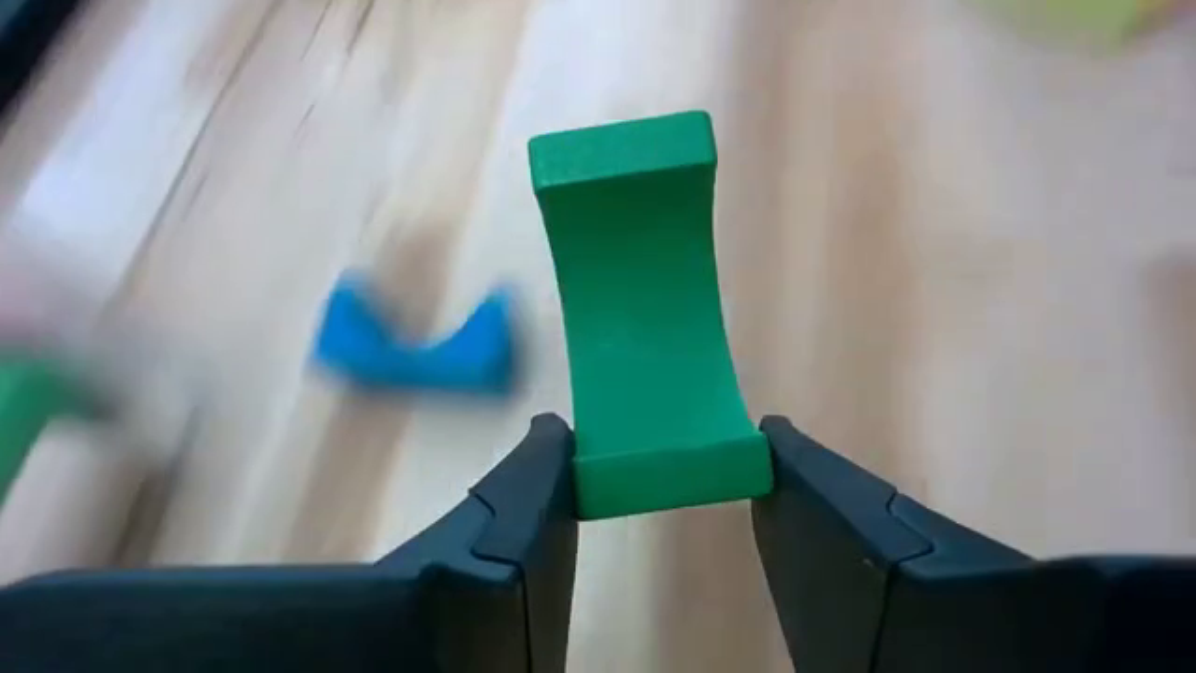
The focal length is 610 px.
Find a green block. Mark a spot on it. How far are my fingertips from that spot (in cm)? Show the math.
Where the fingertips would meet: at (660, 448), depth ≈ 11.0 cm
Green block: at (669, 440), depth ≈ 9.0 cm
Ahead = object depth - fingertip depth = 9.0 - 11.0 = -2.0 cm
Right of the fingertips ≈ 0.0 cm
Down from the fingertips ≈ -0.4 cm
Straight-line distance = sqrt(ahead^2 + right^2 + down^2) = sqrt((-2.0)^2 + 0.0^2 + (-0.4)^2) = 2.0 cm
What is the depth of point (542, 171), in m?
0.094
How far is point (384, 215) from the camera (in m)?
0.244
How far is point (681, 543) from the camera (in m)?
0.192
